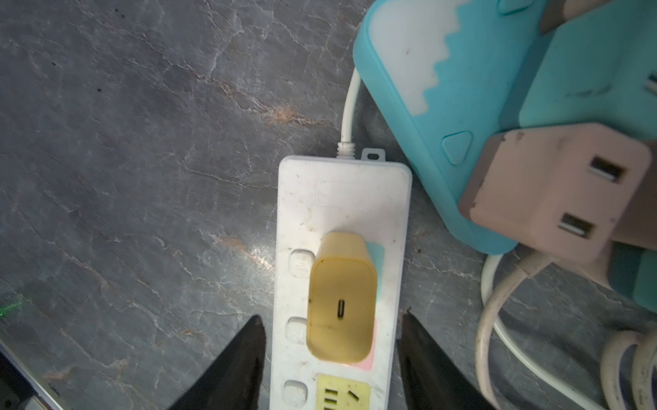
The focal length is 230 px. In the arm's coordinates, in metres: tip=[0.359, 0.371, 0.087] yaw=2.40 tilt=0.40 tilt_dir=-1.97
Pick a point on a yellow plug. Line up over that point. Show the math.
Yellow plug: at (341, 297)
Spot straight below the gripper: (330, 325)
Gap right in the picture ≈ 0.004 m
Gap up in the picture ≈ 0.012 m
Picture right, in the arm's axes = (cos(yaw), sin(yaw)) = (cos(2.40), sin(2.40)) = (-0.737, 0.675)
Picture up, in the arm's axes = (-sin(yaw), cos(yaw)) = (-0.675, -0.737)
Move = gap right × picture right + gap up × picture up = 0.004 × (-0.737, 0.675) + 0.012 × (-0.675, -0.737) = (-0.011, -0.006) m
Target = tip + move = (0.359, 0.371) + (-0.011, -0.006) = (0.348, 0.365) m
Length of the move = √((-0.011)² + (-0.006)²) = 0.013 m
Already lined up (within 0.02 m)? 0.013 < 0.02, so yes
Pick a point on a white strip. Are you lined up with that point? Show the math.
White strip: at (343, 192)
Spot straight below the gripper: (330, 325)
Gap right in the picture ≈ 0.002 m
Gap up in the picture ≈ 0.052 m
Picture right, in the arm's axes = (cos(yaw), sin(yaw)) = (cos(2.40), sin(2.40)) = (-0.737, 0.675)
Picture up, in the arm's axes = (-sin(yaw), cos(yaw)) = (-0.675, -0.737)
Move = gap right × picture right + gap up × picture up = 0.002 × (-0.737, 0.675) + 0.052 × (-0.675, -0.737) = (-0.037, -0.037) m
Target = tip + move = (0.359, 0.371) + (-0.037, -0.037) = (0.322, 0.334) m
Length of the move = √((-0.037)² + (-0.037)²) = 0.052 m
Lined up (within 0.02 m)? 0.052 ≥ 0.02, so no
